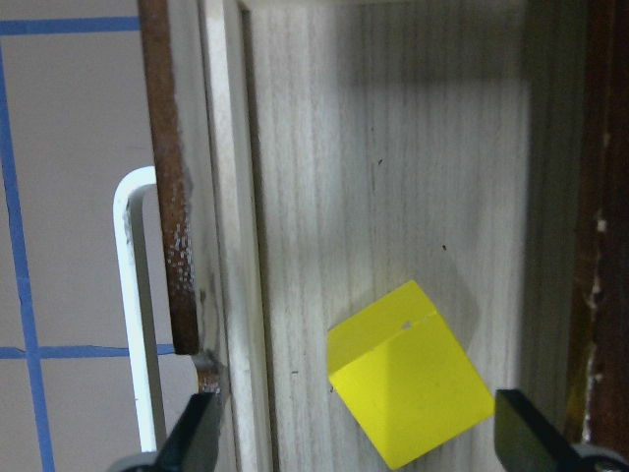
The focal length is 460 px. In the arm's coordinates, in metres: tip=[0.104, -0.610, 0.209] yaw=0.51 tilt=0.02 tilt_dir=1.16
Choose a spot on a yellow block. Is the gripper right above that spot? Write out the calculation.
Yellow block: pixel (400, 371)
Spot straight below the gripper: (346, 365)
Offset right in the picture ≈ 0.023 m
Offset up in the picture ≈ -0.002 m
Picture right, in the arm's axes = (cos(yaw), sin(yaw)) = (cos(0.51), sin(0.51)) = (0.873, 0.488)
Picture up, in the arm's axes = (-sin(yaw), cos(yaw)) = (-0.488, 0.873)
Move = offset right · picture right + offset up · picture up = 0.023 · (0.873, 0.488) + (-0.002) · (-0.488, 0.873) = (0.021, 0.009) m
Target = tip + move = (0.104, -0.610) + (0.021, 0.009) = (0.125, -0.601) m
Distance to move = √(0.021² + 0.009²) = 0.023 m
Lined up (within 0.02 m)? 0.023 ≥ 0.02, so no
